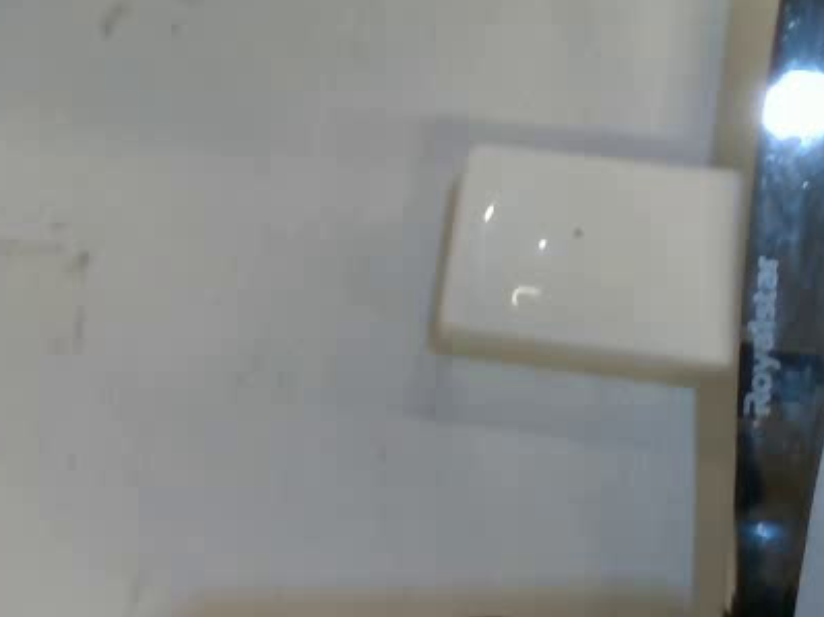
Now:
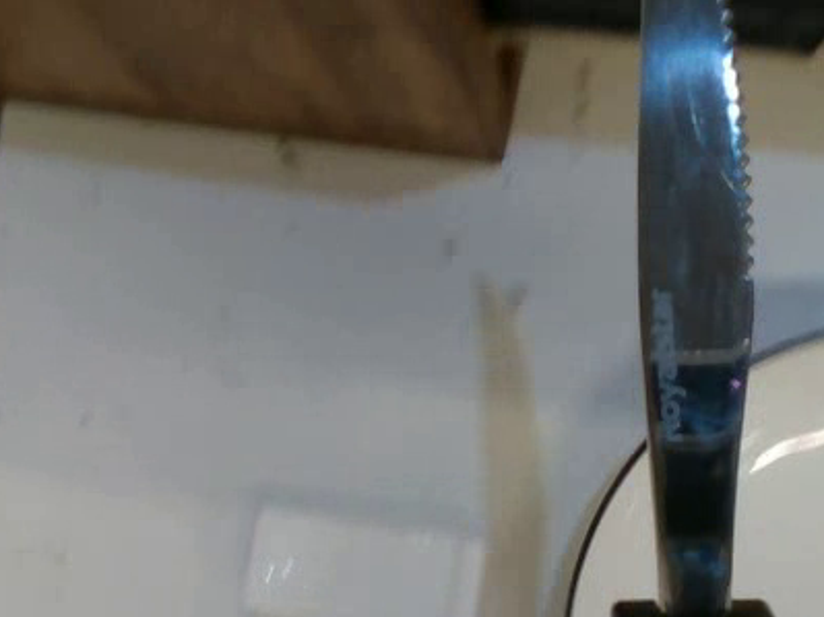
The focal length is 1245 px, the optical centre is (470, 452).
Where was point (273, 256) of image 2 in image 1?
out of view
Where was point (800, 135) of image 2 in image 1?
out of view
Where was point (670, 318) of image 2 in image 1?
moved
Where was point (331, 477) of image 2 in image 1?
[582, 111]
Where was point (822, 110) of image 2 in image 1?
out of view
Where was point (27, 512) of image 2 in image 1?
[14, 189]
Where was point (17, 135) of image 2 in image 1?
out of view
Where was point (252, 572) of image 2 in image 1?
[455, 276]
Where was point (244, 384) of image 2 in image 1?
out of view
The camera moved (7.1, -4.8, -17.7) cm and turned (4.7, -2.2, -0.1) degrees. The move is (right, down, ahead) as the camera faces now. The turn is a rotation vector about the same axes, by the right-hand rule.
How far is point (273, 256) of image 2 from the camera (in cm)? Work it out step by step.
Same point in image 1: out of view, so can't triangulate
Depth by eye ≈ 40.5 cm
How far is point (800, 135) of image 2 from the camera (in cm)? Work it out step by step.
Same point in image 1: out of view, so can't triangulate
Depth by eye ≈ 38.0 cm
